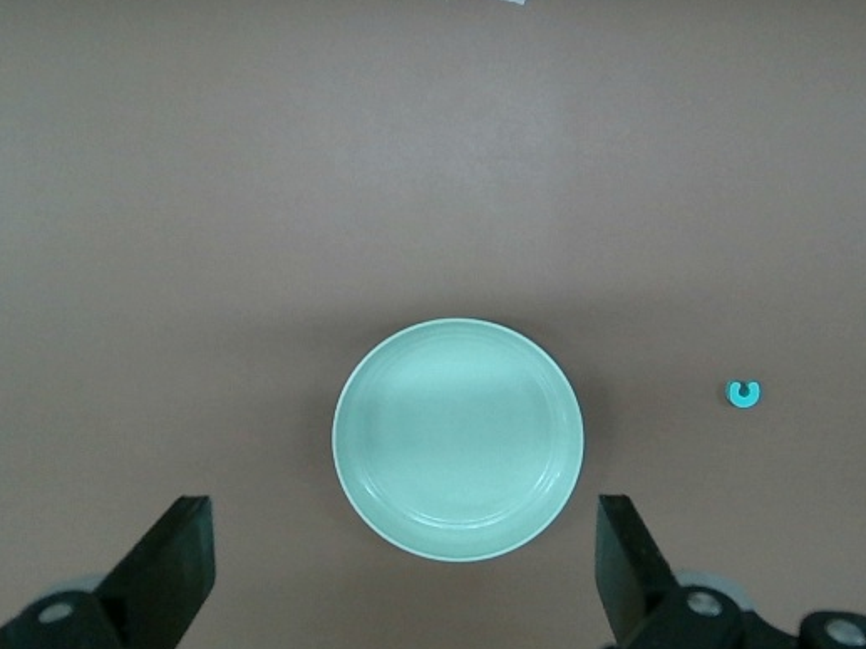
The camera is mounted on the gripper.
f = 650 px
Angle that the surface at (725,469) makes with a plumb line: 90°
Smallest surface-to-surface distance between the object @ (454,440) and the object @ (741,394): 124 mm
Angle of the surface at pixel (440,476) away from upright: 89°
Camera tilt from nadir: 10°
